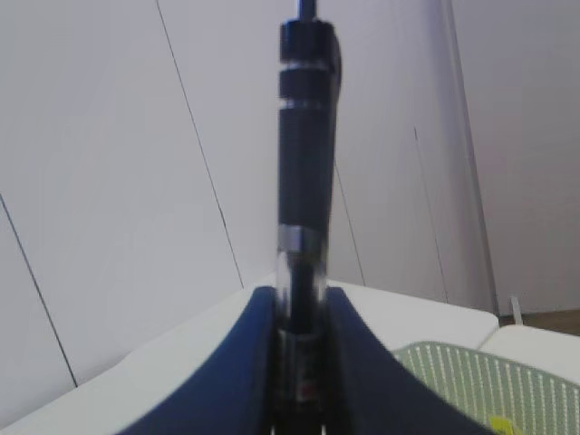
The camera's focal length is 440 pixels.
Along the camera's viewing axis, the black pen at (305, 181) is eight centimetres out.
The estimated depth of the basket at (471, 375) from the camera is fifty centimetres.
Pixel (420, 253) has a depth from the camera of one hundred fifty-one centimetres.
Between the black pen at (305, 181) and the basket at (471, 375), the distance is fifty centimetres.
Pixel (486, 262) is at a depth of one hundred seventy-five centimetres.
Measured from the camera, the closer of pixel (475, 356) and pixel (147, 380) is pixel (475, 356).
